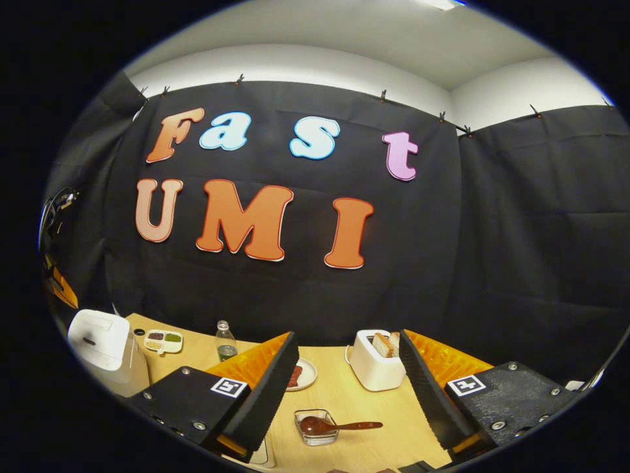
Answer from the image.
- Let me know the depth of the spot at pixel (464, 119).
- about 96.8 cm
- Judge whether the toaster at (375, 365) lies more than 23 cm away from the camera. Answer yes or no.
- yes
- Estimate the distance between the camera and the spot at pixel (422, 254).
- about 83.1 cm
- In this picture, how far from the camera is the spot at pixel (458, 272)?
- about 78.4 cm
- How far back from the lens is the spot at pixel (320, 157)?
- about 77.4 cm
